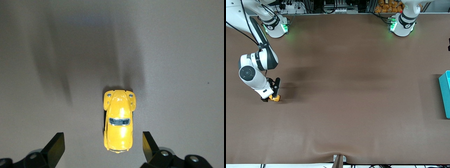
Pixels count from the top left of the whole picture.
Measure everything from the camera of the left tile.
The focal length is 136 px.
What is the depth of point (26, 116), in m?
0.22
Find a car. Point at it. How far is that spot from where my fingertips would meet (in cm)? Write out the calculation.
Where the fingertips would meet: at (104, 134), depth ≈ 16.4 cm
Car: at (118, 120), depth ≈ 18.5 cm
Forward = object depth − fingertip depth = 18.5 − 16.4 = 2.1 cm
Right of the fingertips ≈ 1.8 cm
Down from the fingertips ≈ -1.1 cm
Total distance = √(forward² + right² + down²) = √(2.1² + 1.8² + (-1.1)²) = 3.0 cm
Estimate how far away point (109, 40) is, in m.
0.19
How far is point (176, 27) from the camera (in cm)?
18.0
